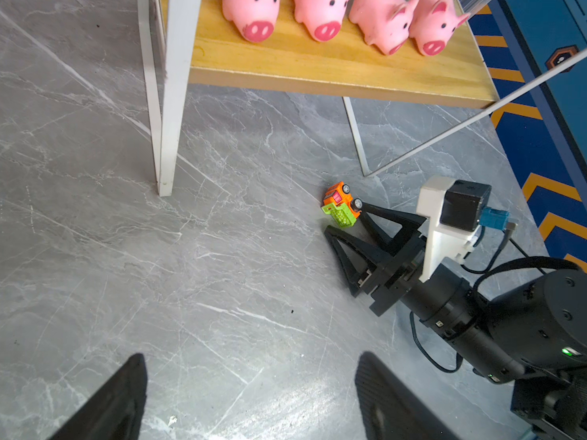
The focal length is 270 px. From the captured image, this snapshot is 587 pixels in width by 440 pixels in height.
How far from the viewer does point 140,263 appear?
9.14 inches

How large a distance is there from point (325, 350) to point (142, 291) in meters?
0.203

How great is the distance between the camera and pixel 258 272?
0.946 ft

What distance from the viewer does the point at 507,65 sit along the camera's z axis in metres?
0.655

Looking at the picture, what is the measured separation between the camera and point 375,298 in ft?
1.012

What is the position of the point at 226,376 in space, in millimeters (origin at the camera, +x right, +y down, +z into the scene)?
(-65, 139, 248)

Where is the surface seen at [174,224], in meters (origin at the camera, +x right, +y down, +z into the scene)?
(-0.122, 0.004, 0.255)

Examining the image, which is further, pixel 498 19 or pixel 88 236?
pixel 498 19

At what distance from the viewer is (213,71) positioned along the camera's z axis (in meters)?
0.133

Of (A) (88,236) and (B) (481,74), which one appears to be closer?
(A) (88,236)

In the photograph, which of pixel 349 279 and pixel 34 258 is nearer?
pixel 34 258

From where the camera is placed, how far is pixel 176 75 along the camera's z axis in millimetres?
123

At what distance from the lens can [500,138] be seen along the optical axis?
0.685 meters

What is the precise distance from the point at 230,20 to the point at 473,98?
215mm

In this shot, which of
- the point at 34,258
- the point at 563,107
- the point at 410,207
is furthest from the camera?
the point at 563,107

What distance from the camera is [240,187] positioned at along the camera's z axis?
302mm

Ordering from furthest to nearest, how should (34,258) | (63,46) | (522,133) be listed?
1. (522,133)
2. (63,46)
3. (34,258)

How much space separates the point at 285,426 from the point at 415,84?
306 mm

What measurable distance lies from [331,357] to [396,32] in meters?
0.287

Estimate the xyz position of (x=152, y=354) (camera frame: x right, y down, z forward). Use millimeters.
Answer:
(-126, 111, 221)

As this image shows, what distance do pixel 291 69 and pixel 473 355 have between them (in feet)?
0.953

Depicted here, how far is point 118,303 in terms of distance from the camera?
21.6 centimetres

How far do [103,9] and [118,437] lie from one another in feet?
1.259
